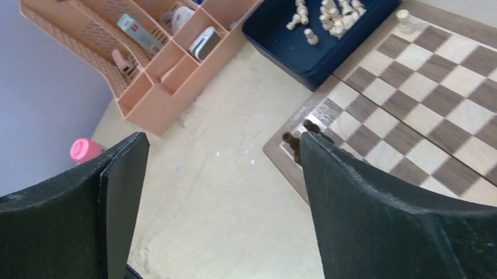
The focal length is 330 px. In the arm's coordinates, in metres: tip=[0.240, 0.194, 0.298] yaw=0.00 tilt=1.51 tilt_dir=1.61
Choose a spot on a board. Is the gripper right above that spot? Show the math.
Board: at (424, 105)
Spot straight below the gripper: (383, 245)
Offset right in the picture ≈ 0.085 m
Offset up in the picture ≈ 0.132 m
Picture right, in the arm's axes = (cos(yaw), sin(yaw)) = (cos(0.00), sin(0.00)) = (1.000, 0.000)
Picture up, in the arm's axes = (-sin(yaw), cos(yaw)) = (0.000, 1.000)
Move = offset right × picture right + offset up × picture up = 0.085 × (1.000, 0.000) + 0.132 × (0.000, 1.000) = (0.085, 0.132) m
New position = tip + move = (0.240, 0.194) + (0.085, 0.132) = (0.325, 0.326) m
Length of the move = √(0.085² + 0.132²) = 0.157 m
Lined up (within 0.02 m)? 0.157 ≥ 0.02, so no
